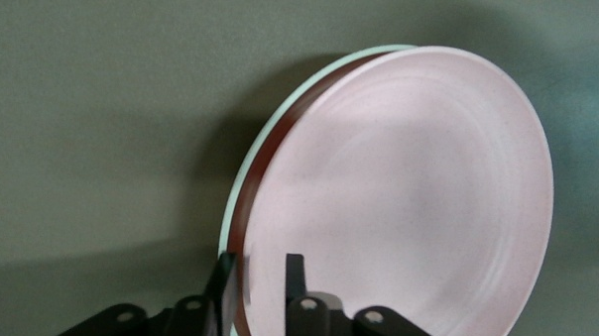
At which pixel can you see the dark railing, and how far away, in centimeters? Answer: not visible
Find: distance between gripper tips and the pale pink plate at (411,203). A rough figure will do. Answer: 10cm
